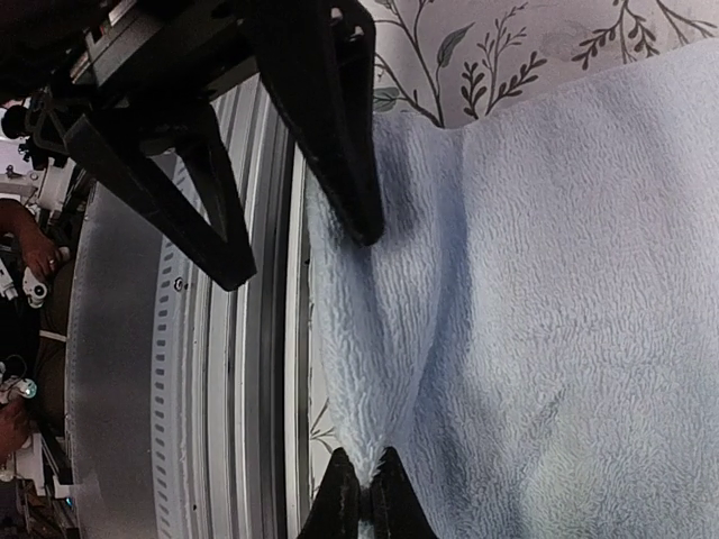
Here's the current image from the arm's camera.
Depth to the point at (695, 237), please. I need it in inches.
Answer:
3.0
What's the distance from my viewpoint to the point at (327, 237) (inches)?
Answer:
4.2
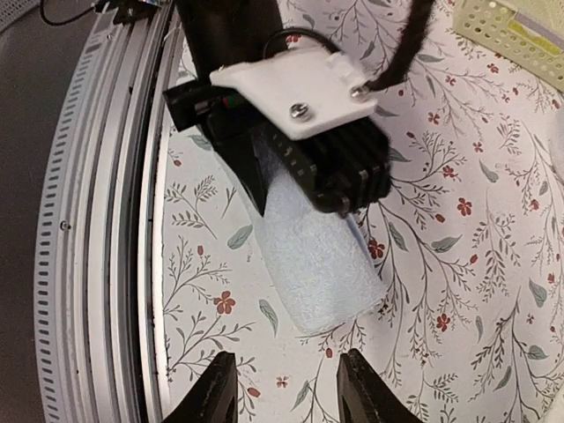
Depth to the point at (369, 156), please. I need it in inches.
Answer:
3.7
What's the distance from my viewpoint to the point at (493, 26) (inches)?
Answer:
9.9
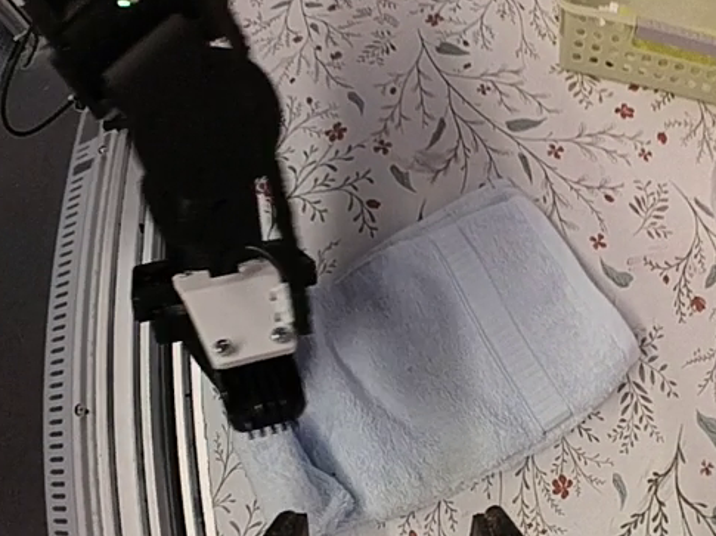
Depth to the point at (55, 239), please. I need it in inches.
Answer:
18.1
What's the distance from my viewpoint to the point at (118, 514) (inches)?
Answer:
13.3
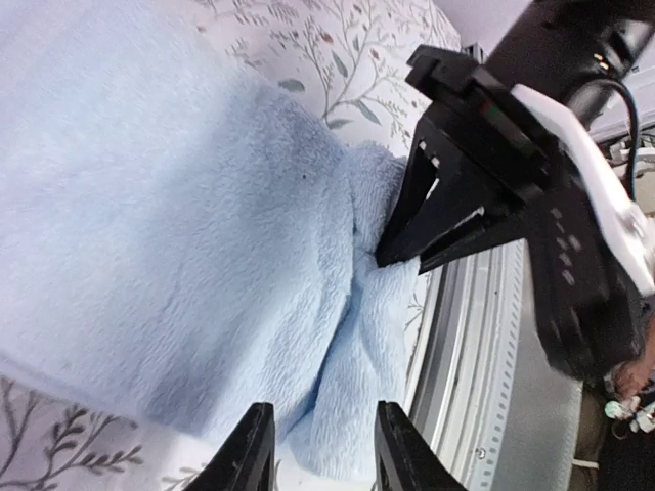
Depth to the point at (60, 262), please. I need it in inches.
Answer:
3.8
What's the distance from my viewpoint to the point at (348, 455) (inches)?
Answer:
4.9
